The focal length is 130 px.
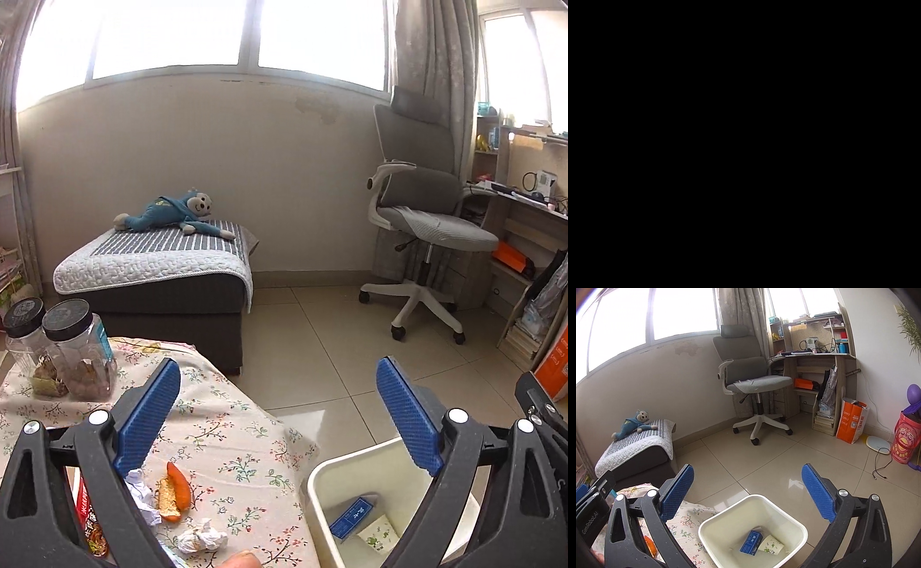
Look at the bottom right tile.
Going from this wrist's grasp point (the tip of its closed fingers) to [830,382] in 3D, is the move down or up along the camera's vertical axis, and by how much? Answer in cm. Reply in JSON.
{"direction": "up", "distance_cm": 39.0}

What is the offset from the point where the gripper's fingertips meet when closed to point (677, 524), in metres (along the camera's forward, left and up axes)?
(0.138, 0.205, -0.241)

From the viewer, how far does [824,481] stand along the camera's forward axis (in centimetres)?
7.7

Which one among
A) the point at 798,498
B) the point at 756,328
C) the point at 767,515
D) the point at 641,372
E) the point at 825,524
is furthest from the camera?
the point at 756,328

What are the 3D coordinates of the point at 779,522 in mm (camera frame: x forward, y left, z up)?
(315, -91, -280)

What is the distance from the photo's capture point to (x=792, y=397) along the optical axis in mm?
1416

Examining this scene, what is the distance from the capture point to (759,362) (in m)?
1.194

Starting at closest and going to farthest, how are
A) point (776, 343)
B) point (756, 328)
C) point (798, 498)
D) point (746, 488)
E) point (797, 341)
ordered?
point (798, 498)
point (746, 488)
point (756, 328)
point (797, 341)
point (776, 343)

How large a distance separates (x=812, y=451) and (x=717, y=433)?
0.932 metres

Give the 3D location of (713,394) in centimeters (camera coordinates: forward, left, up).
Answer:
(130.0, 35.2, 34.3)

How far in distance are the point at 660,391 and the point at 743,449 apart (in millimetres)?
900

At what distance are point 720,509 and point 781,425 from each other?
837 millimetres

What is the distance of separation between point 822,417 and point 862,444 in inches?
17.30

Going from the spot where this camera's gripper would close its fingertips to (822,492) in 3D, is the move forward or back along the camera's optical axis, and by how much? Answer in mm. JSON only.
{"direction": "back", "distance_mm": 59}

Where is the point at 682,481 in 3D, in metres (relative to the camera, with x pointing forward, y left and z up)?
(0.084, 0.049, -0.040)

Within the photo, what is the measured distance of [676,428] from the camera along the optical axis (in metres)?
1.164

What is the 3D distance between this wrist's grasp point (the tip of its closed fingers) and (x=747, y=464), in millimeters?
784

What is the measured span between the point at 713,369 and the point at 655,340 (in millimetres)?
692

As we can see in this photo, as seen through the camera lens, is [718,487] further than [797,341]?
No

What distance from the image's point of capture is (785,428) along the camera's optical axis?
1129 mm

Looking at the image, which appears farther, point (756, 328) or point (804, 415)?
point (804, 415)

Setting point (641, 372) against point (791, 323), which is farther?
point (791, 323)

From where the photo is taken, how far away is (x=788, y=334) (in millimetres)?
1300

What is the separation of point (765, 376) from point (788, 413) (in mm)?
483

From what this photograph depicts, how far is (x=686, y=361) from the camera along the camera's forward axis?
1.033 meters

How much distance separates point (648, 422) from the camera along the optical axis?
0.844 metres

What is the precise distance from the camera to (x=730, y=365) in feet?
3.454
